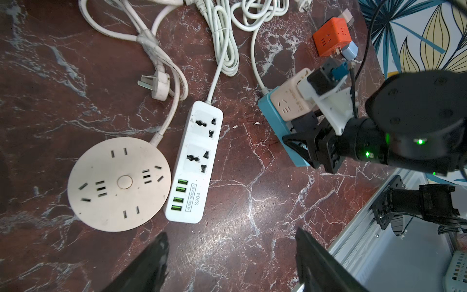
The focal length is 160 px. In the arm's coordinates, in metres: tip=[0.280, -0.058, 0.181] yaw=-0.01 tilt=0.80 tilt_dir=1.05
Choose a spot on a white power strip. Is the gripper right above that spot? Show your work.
White power strip: pixel (184, 208)
Going straight down, the gripper lands at: (185, 207)
Error right in the picture ≈ -0.002 m
Error up in the picture ≈ -0.001 m
Picture right, in the arm's axes = (cos(yaw), sin(yaw)) = (cos(-0.01), sin(-0.01)) = (1.000, -0.010)
Picture up, in the arm's axes = (-sin(yaw), cos(yaw)) = (0.010, 1.000)
Move = error right · picture right + error up · picture up = -0.002 · (1.000, -0.010) + (-0.001) · (0.010, 1.000) = (-0.002, -0.001) m
Target = tip + move = (0.280, -0.058) + (-0.002, -0.001) = (0.278, -0.059) m
Distance to move = √((-0.002)² + (-0.001)²) = 0.002 m
Lined up (within 0.02 m)? 0.002 < 0.02, so yes
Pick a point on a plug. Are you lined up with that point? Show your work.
Plug: pixel (156, 82)
Going straight down, the gripper lands at: (185, 207)
Error right in the picture ≈ -0.049 m
Error up in the picture ≈ 0.152 m
Picture right, in the arm's axes = (cos(yaw), sin(yaw)) = (cos(-0.01), sin(-0.01)) = (1.000, -0.010)
Picture up, in the arm's axes = (-sin(yaw), cos(yaw)) = (0.010, 1.000)
Move = error right · picture right + error up · picture up = -0.049 · (1.000, -0.010) + 0.152 · (0.010, 1.000) = (-0.047, 0.152) m
Target = tip + move = (0.280, -0.058) + (-0.047, 0.152) = (0.233, 0.094) m
Distance to move = √((-0.047)² + 0.152²) = 0.159 m
Lined up (within 0.02 m)? 0.159 ≥ 0.02, so no
